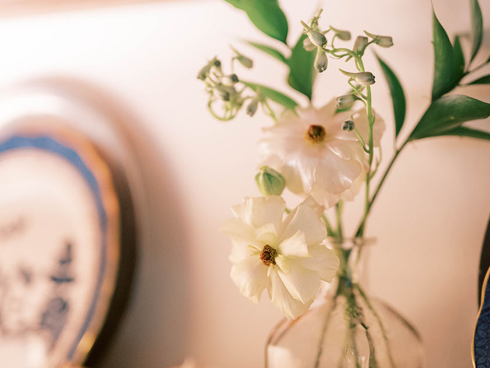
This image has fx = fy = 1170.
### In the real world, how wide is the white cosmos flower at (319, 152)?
About 5.6 cm.

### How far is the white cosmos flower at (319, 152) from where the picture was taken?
About 59.5 cm.

